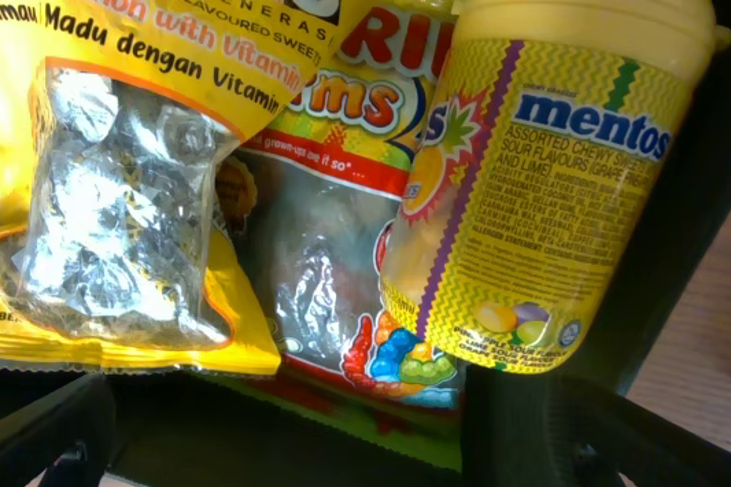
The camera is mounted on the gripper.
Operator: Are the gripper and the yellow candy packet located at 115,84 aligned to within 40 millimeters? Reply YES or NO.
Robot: NO.
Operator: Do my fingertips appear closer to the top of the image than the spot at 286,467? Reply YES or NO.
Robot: YES.
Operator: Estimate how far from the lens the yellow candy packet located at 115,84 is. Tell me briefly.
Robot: Looks like 102 millimeters.
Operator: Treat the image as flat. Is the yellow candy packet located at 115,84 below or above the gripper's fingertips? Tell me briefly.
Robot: In the image, the yellow candy packet located at 115,84 is above the gripper's fingertips.
